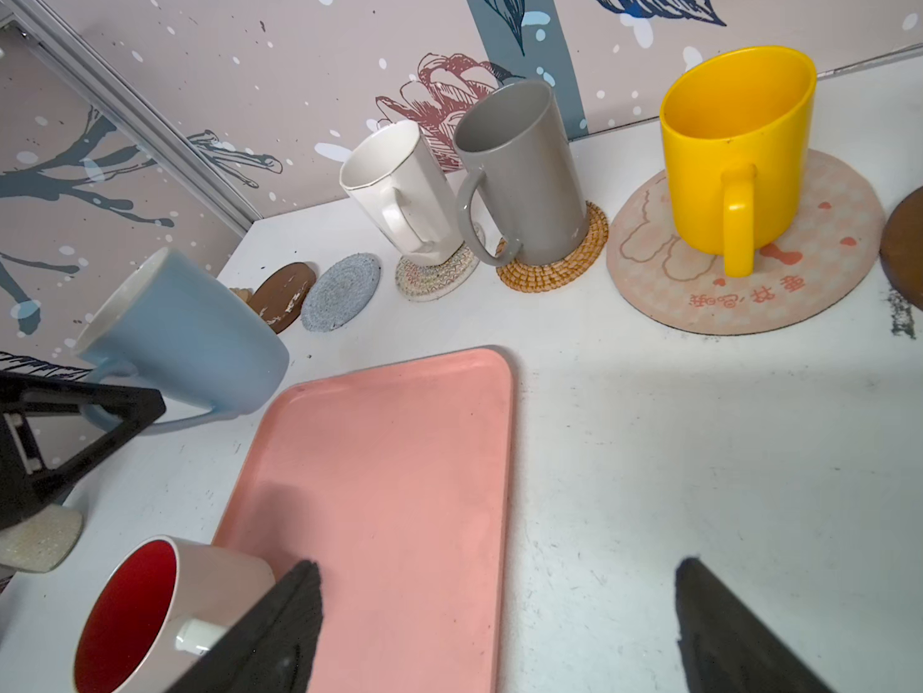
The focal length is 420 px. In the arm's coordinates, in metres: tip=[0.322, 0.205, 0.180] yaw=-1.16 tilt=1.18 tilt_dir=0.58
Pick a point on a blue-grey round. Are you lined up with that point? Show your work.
Blue-grey round: pixel (341, 291)
Where the gripper would land, going straight down: (623, 646)
Gap right in the picture ≈ -0.257 m
Gap up in the picture ≈ 0.329 m
Picture right, in the arm's axes = (cos(yaw), sin(yaw)) = (cos(-1.16), sin(-1.16)) = (0.399, -0.917)
Picture up, in the arm's axes = (-sin(yaw), cos(yaw)) = (0.917, 0.399)
Move = gap right × picture right + gap up × picture up = -0.257 × (0.399, -0.917) + 0.329 × (0.917, 0.399) = (0.199, 0.367) m
Goal = tip + move = (0.322, 0.205) + (0.199, 0.367) = (0.521, 0.572) m
Distance to move = √(0.199² + 0.367²) = 0.417 m
Lined up (within 0.02 m)? 0.417 ≥ 0.02, so no
